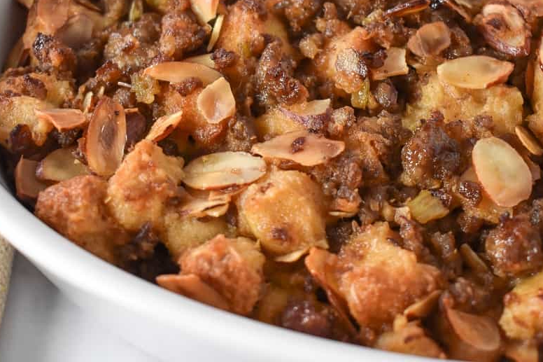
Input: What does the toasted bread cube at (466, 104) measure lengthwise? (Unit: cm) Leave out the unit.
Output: 2.5
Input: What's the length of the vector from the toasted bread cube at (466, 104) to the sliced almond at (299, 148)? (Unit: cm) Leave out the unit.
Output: 4.0
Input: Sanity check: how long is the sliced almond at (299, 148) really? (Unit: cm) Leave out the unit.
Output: 2.0
